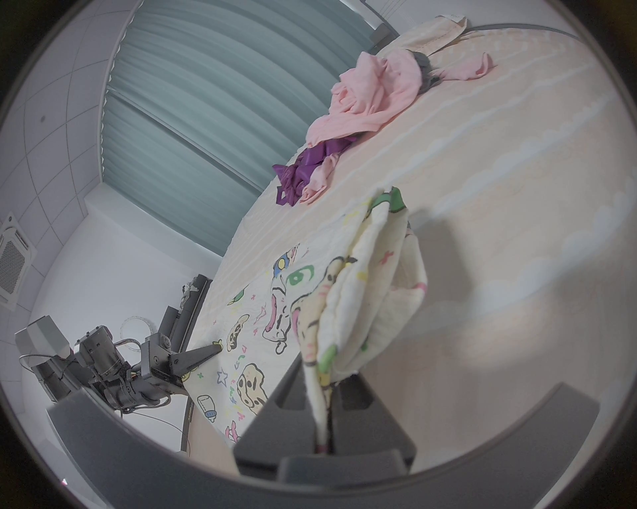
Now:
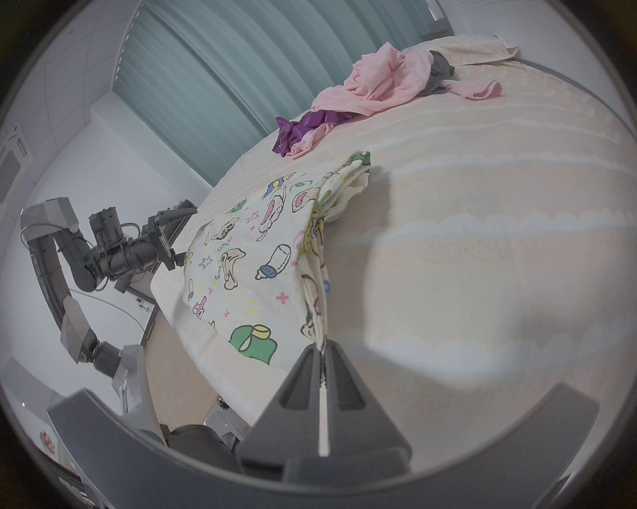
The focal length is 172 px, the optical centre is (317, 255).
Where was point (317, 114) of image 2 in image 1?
[317, 148]
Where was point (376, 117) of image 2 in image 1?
[387, 129]
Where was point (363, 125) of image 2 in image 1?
[377, 141]
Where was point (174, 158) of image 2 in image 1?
[178, 236]
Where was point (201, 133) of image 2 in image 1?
[197, 207]
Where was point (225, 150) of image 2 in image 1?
[224, 218]
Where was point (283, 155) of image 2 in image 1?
[292, 204]
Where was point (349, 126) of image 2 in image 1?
[359, 149]
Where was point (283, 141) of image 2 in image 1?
[288, 188]
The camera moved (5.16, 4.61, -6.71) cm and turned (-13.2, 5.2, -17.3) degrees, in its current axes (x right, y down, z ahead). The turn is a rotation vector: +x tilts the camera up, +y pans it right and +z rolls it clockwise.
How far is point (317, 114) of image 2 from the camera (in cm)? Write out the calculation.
In image 1: (317, 148)
Lens distortion: too large to triangulate
Depth ≈ 34.4 cm
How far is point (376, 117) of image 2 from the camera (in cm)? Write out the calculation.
In image 1: (387, 129)
Lens distortion: too large to triangulate
Depth ≈ 26.8 cm
